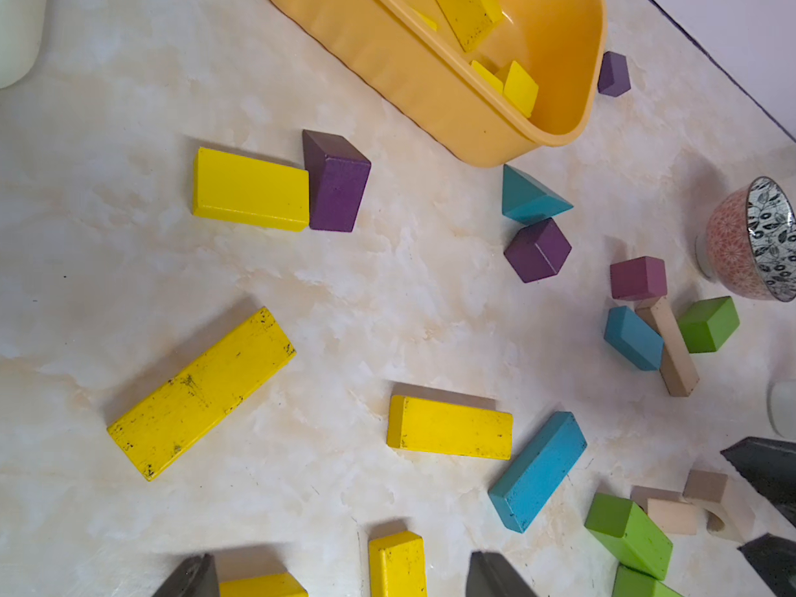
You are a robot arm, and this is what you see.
If a photographer sorted just the green block @ (620, 523) and the short yellow block @ (193, 402) into near and far layers, would the green block @ (620, 523) go in the foreground or the background?
the background
Looking from the camera, should the label 'the green block @ (620, 523) is on the right of the short yellow block @ (193, 402)' be rejected?
no
Pushing a blind up over this picture from the bottom, which disappears first: the green block @ (620, 523) or the short yellow block @ (193, 402)?
the green block
If the gripper visits the green block @ (620, 523) and then comes home, is the homeward part of the trip rightward as seen from the wrist camera?
no
If the short yellow block @ (193, 402) were perfectly sharp in this shot, would any blur on the green block @ (620, 523) come from it being in front of the focus or behind the focus?
behind the focus
Rotating the picture 90 degrees counterclockwise, which would sit farther right, the short yellow block @ (193, 402) or the green block @ (620, 523)?
the green block
